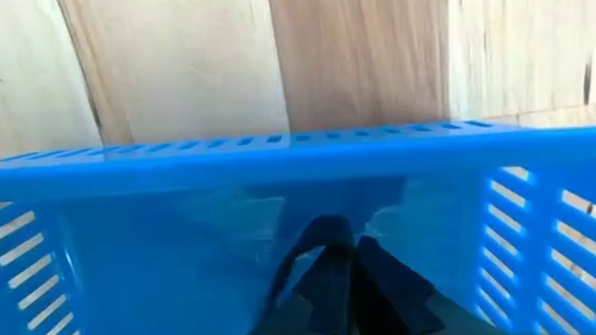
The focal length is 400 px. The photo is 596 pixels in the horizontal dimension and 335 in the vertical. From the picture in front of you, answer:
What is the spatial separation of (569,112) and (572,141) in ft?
0.23

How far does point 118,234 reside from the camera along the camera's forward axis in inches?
4.78

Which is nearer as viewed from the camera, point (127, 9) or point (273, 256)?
point (127, 9)

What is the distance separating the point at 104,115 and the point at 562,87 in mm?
124

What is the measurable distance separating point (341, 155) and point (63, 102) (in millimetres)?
92

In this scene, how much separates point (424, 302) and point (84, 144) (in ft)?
0.32

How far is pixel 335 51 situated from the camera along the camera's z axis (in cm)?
10.3

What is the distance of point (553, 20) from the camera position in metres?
0.10

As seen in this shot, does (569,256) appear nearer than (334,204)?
Yes

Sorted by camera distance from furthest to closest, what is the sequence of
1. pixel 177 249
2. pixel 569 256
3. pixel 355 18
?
pixel 177 249 > pixel 355 18 > pixel 569 256

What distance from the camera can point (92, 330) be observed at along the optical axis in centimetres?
13.4

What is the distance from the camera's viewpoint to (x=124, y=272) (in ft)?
0.41

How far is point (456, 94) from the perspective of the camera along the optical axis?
105 millimetres

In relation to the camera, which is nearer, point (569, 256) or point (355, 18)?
point (569, 256)

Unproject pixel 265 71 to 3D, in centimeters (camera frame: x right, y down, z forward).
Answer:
(-0.8, -2.5, 10.5)

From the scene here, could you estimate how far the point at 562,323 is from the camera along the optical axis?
0.08 metres

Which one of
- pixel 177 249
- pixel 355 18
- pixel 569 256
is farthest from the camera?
pixel 177 249

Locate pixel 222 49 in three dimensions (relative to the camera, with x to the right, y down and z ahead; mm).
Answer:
(-19, -30, 104)

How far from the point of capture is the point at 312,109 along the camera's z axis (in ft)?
0.35

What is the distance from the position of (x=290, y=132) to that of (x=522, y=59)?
0.210 ft

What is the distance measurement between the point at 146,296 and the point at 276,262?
45mm

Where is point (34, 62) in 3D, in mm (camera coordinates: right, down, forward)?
(-68, -27, 107)

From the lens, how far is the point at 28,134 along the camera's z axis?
0.11 meters
